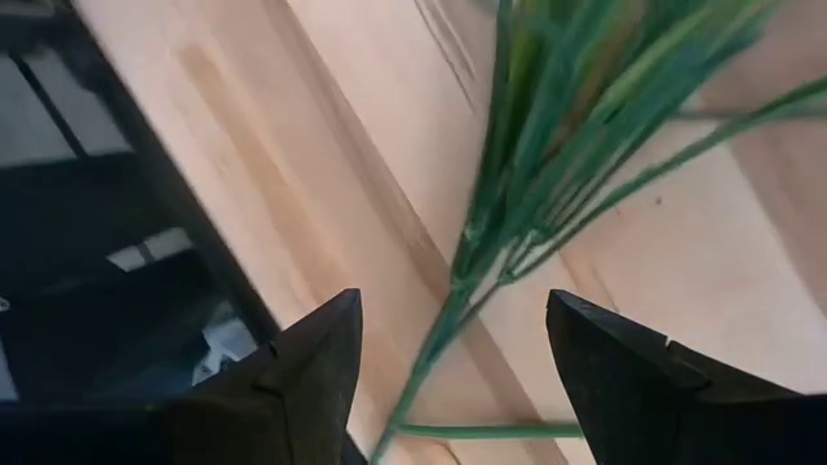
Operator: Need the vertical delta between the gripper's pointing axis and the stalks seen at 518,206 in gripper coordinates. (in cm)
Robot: 1.8 cm up
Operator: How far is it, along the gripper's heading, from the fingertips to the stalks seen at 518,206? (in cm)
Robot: 2.8 cm
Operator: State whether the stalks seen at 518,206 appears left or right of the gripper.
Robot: right
